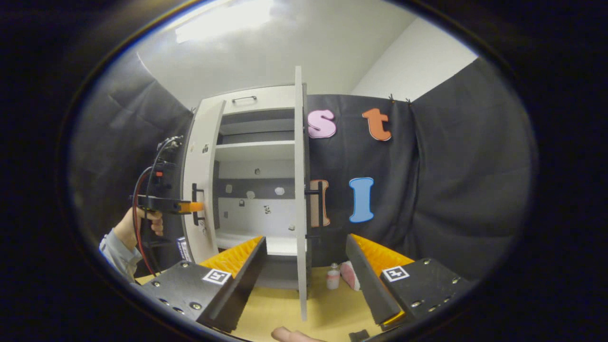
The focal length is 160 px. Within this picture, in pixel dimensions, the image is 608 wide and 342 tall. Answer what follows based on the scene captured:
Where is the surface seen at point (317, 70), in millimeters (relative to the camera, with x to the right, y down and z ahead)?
(172, -1651, 1655)

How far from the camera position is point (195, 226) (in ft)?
1.307

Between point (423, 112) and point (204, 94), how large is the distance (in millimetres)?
2845

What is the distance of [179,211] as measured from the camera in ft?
0.821

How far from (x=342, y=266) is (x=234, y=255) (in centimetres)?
81.9

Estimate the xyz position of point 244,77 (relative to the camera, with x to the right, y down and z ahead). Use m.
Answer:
(-0.864, -1.584, 1.629)

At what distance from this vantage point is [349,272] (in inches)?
22.78

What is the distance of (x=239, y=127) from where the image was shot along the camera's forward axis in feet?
2.240

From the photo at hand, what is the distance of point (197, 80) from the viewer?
1.384m

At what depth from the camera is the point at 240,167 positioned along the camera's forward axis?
0.807 metres

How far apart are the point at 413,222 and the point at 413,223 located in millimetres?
12

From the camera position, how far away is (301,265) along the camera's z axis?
0.218 meters

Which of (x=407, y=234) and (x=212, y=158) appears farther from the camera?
(x=407, y=234)

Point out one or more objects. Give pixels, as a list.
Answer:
- light wooden tabletop [327, 308]

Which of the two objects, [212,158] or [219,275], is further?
[212,158]

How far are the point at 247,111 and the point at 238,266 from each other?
60.1cm

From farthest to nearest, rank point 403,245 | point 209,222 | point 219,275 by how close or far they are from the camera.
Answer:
point 403,245, point 209,222, point 219,275

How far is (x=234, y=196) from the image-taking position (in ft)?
2.586
